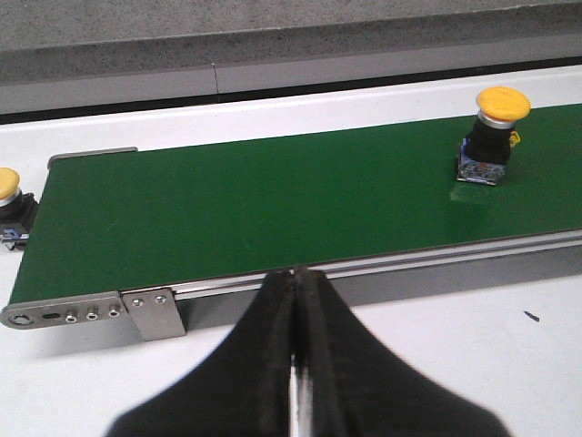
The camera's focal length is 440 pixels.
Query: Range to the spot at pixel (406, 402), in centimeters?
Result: ~6.1 cm
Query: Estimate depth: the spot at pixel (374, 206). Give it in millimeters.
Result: ~361 mm
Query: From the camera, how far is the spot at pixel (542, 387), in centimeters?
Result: ~33.1 cm
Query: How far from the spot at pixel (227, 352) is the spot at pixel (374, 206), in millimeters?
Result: ~296 mm
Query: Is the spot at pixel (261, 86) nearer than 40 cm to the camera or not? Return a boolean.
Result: false
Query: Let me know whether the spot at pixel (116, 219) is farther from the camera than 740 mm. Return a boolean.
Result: false
